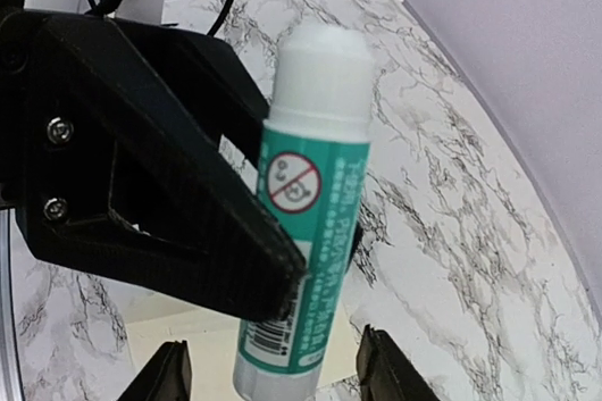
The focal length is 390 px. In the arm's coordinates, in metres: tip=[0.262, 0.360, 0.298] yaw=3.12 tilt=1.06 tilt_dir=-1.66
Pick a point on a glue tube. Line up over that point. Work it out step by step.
Glue tube: pixel (314, 151)
Going straight down, the gripper lands at: (265, 359)
Gap right in the picture ~ 0.001 m
Gap up in the picture ~ 0.026 m
Picture right, in the arm's axes = (cos(yaw), sin(yaw)) = (cos(3.12), sin(3.12)) = (-1.000, 0.022)
Picture up, in the arm's axes = (-sin(yaw), cos(yaw)) = (-0.022, -1.000)
Move = gap right * picture right + gap up * picture up = 0.001 * (-1.000, 0.022) + 0.026 * (-0.022, -1.000) = (-0.002, -0.026) m
New position = tip + move = (0.262, 0.360) + (-0.002, -0.026) = (0.260, 0.334) m
Length of the move = sqrt((-0.002)**2 + (-0.026)**2) = 0.026 m
Lined up before the move (within 0.02 m)? 0.026 >= 0.02, so no
